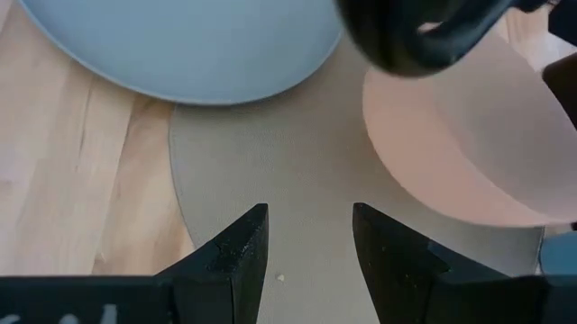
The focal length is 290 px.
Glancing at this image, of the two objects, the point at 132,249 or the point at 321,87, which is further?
the point at 321,87

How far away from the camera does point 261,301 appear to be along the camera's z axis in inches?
7.93

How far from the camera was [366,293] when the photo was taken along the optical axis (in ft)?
0.737

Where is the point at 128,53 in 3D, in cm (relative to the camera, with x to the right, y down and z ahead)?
(-11.5, -8.0, 21.0)

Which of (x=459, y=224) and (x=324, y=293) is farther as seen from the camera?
(x=459, y=224)

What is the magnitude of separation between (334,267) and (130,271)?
141 mm

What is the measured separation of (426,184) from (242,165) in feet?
0.413

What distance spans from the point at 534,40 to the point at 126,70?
18.68 inches

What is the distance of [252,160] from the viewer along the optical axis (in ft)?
0.726

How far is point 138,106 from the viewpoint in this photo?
0.207 meters

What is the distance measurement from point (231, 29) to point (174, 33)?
0.149ft

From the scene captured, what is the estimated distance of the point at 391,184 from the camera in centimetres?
25.3

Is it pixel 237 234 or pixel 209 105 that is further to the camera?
pixel 209 105

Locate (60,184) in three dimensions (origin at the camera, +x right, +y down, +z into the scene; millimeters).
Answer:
(-142, 14, 182)

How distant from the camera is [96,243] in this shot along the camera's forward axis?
181 millimetres

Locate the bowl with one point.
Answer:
(452,154)

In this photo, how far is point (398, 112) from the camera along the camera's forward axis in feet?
0.568

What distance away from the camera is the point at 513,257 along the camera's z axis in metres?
0.276
